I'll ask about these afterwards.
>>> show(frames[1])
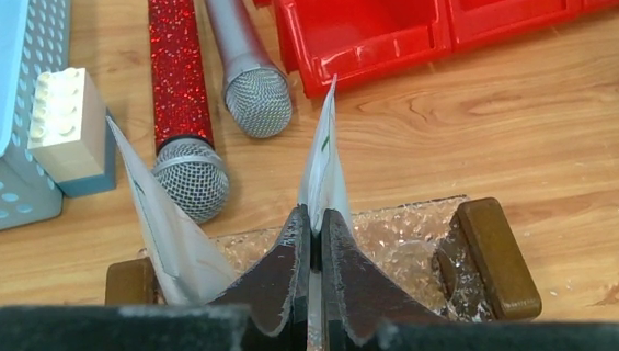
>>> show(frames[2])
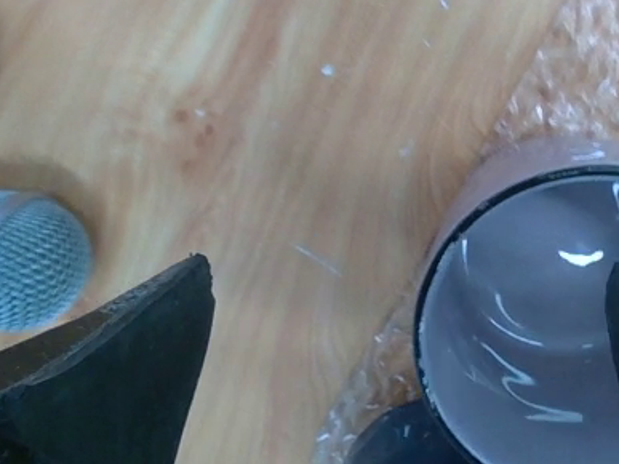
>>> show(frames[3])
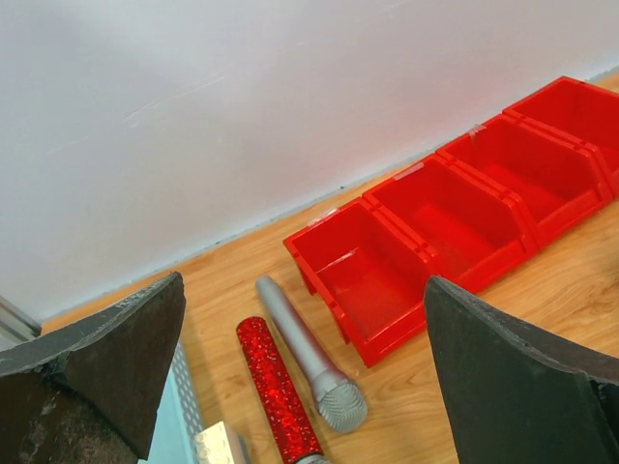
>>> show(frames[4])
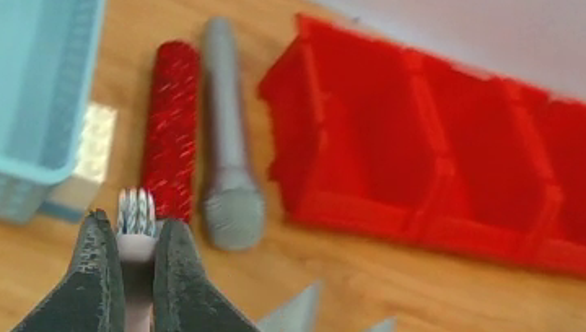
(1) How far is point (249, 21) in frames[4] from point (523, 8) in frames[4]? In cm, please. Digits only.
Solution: 30.8
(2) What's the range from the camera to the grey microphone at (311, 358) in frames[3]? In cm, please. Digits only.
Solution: 45.4
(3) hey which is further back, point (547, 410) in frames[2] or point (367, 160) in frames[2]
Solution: point (367, 160) in frames[2]
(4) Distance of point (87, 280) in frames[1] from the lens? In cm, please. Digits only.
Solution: 30.2
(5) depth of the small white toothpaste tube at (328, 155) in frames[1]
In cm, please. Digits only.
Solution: 14.7
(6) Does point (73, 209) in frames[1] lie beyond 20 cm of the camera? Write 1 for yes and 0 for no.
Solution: 1
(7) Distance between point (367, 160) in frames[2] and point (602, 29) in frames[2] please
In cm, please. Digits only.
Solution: 9.5
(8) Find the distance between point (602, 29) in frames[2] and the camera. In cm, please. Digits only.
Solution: 22.1
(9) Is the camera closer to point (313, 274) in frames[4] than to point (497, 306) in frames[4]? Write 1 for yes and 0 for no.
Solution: 1
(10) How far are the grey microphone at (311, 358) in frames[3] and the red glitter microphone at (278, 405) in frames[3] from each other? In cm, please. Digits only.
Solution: 6.0
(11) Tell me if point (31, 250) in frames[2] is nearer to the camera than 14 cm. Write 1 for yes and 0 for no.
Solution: 0
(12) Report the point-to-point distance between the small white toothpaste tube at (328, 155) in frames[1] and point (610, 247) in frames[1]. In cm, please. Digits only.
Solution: 24.7
